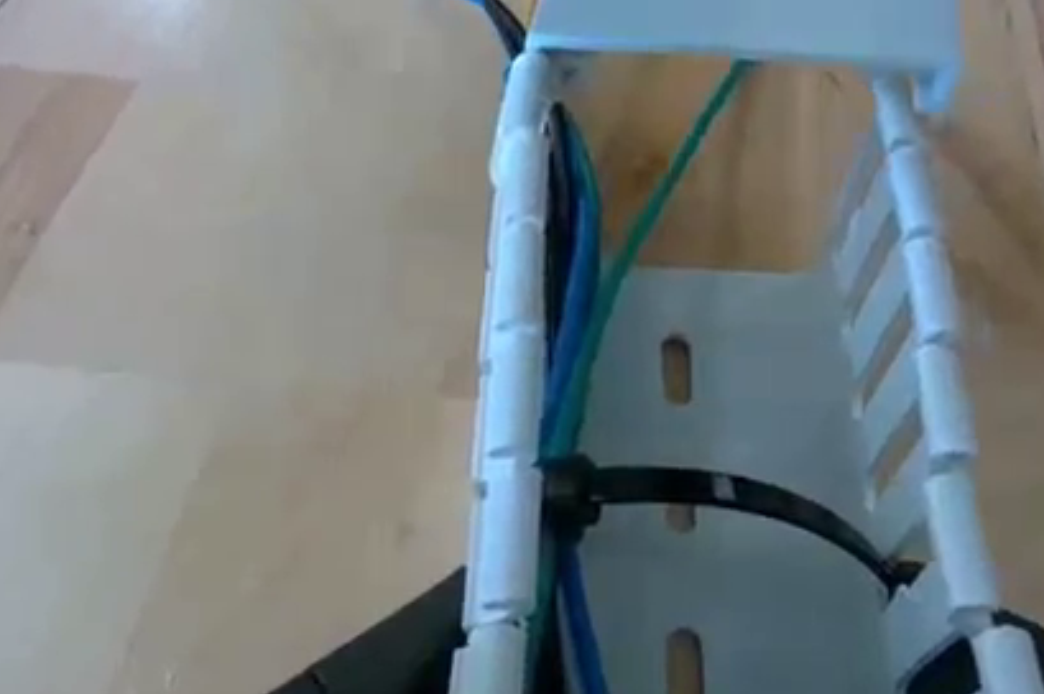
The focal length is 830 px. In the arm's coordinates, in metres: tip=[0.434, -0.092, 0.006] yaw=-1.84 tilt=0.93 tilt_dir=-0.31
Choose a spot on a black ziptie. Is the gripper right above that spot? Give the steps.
Black ziptie: at (759, 498)
Where the gripper would land: (691, 601)
Gap right in the picture ~ 0.008 m
Gap up in the picture ~ 0.011 m
Picture right, in the arm's axes = (cos(yaw), sin(yaw)) = (cos(-1.84), sin(-1.84)) = (-0.266, -0.964)
Picture up, in the arm's axes = (-sin(yaw), cos(yaw)) = (0.964, -0.266)
Move = gap right * picture right + gap up * picture up = 0.008 * (-0.266, -0.964) + 0.011 * (0.964, -0.266) = (0.008, -0.011) m
New position = tip + move = (0.434, -0.092) + (0.008, -0.011) = (0.442, -0.103) m
Length of the move = sqrt(0.008**2 + (-0.011)**2) = 0.014 m
Lined up (within 0.02 m)? 0.014 < 0.02, so yes
